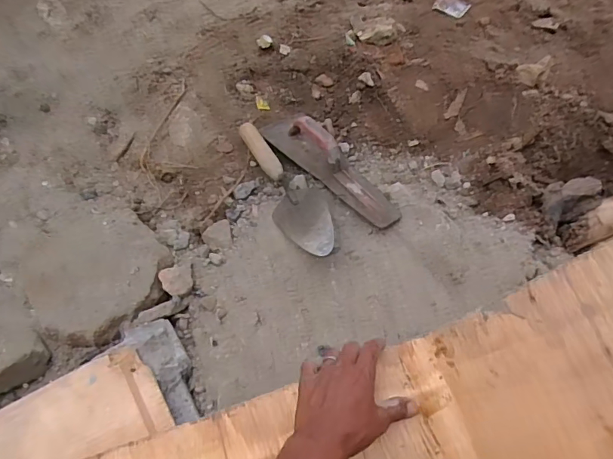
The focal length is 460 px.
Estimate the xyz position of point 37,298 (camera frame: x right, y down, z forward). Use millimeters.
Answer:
(-390, 100, 672)

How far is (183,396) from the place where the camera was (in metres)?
0.621

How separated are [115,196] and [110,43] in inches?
16.52

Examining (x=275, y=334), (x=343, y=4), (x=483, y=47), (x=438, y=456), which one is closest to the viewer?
(x=438, y=456)

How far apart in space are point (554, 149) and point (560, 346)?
0.597 m

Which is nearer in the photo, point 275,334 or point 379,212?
point 275,334

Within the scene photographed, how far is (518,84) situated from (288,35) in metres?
0.486

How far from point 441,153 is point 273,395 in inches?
22.12

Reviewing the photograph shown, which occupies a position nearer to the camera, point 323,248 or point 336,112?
point 323,248

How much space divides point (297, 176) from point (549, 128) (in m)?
0.485

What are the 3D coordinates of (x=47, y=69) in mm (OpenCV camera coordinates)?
(-522, -324, 937)

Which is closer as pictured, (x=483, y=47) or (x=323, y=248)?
(x=323, y=248)

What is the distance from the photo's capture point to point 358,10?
1.064m

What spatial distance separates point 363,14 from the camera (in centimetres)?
104.7

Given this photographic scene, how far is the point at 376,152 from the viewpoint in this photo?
0.852m

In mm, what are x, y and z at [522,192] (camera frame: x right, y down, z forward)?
(378, -66, 814)

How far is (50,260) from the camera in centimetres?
70.5

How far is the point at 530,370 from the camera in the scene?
41.3 cm

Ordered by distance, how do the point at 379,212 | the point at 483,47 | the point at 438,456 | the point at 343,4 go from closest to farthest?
the point at 438,456
the point at 379,212
the point at 483,47
the point at 343,4

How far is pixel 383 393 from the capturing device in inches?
19.69

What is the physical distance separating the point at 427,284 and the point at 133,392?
1.440 ft

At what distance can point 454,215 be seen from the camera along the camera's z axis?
79.3 cm

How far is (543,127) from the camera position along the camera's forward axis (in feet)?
2.840
